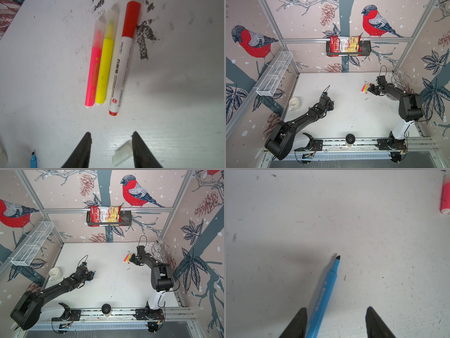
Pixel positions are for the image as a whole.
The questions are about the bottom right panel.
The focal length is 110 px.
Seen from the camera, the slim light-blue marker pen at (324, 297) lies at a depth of 6 inches.
